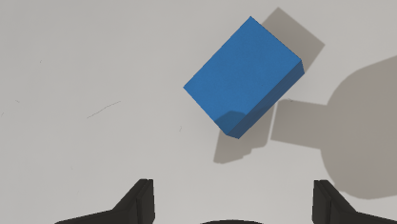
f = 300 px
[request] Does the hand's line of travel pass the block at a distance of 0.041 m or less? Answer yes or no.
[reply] No.
